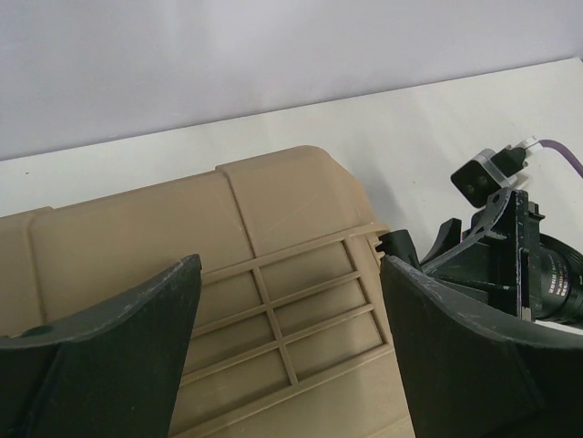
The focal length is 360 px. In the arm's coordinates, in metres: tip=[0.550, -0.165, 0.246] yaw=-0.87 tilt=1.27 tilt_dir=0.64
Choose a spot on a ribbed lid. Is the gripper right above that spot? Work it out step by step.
Ribbed lid: at (274, 302)
Spot straight below the gripper: (284, 272)
Error right in the picture ≈ -0.004 m
Error up in the picture ≈ -0.014 m
Picture right, in the arm's axes = (cos(yaw), sin(yaw)) = (cos(-0.87), sin(-0.87)) = (0.645, -0.764)
Picture up, in the arm's axes = (-sin(yaw), cos(yaw)) = (0.764, 0.645)
Move = error right × picture right + error up × picture up = -0.004 × (0.645, -0.764) + (-0.014) × (0.764, 0.645) = (-0.013, -0.006) m
New position = tip + move = (0.550, -0.165) + (-0.013, -0.006) = (0.537, -0.171) m
Length of the move = √((-0.013)² + (-0.006)²) = 0.014 m
Lined up (within 0.02 m)? 0.014 < 0.02, so yes
